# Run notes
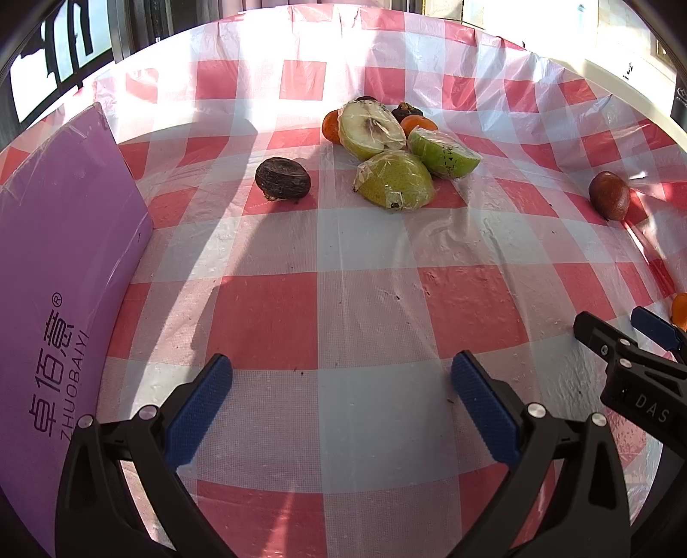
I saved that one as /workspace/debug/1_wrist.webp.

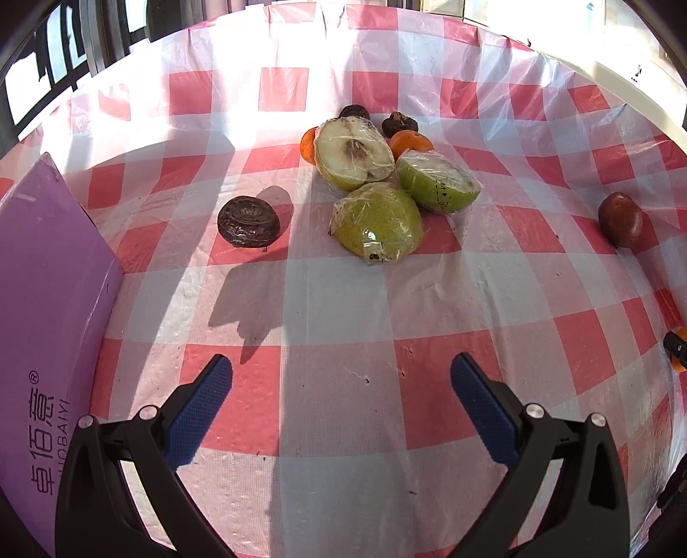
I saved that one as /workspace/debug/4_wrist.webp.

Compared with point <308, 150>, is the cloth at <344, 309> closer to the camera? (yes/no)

yes

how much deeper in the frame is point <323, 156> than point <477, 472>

3.2 inches

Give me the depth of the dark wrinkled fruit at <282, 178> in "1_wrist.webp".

6.4 inches

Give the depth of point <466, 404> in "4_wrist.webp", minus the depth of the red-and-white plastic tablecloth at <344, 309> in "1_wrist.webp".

-1.5 inches

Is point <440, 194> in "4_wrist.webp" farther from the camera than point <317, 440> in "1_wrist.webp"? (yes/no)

yes

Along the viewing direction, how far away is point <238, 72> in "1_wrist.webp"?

8.8 inches

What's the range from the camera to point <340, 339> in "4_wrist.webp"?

5.0 inches

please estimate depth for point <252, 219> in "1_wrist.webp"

6.7 inches

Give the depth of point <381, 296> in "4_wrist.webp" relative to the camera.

5.6 inches

